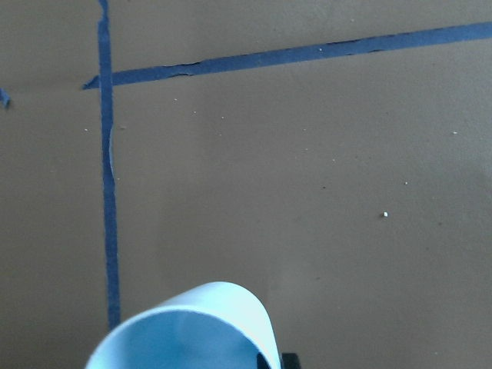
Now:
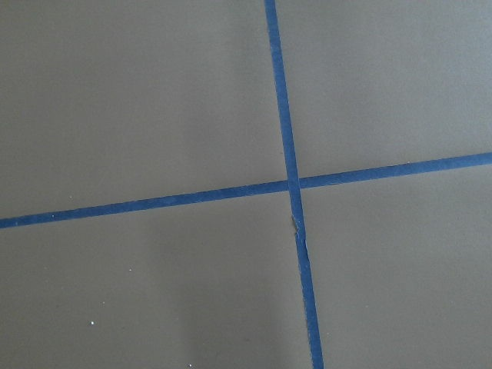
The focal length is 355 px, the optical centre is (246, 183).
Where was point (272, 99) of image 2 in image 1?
out of view
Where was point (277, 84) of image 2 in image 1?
out of view
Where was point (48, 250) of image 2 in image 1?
[311, 104]
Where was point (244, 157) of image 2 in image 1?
out of view
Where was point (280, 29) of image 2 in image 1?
out of view
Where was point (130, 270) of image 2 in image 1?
[451, 134]
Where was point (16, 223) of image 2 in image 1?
[258, 64]
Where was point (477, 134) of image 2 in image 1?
out of view
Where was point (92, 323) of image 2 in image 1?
[385, 214]
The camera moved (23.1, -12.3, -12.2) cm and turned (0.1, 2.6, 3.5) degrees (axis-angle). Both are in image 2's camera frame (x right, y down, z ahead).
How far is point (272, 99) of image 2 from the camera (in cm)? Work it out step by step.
Match in image 1: out of view, so can't triangulate
Depth by eye ≈ 33.9 cm
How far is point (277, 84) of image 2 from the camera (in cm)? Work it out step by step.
Match in image 1: out of view, so can't triangulate
Depth by eye ≈ 33.9 cm
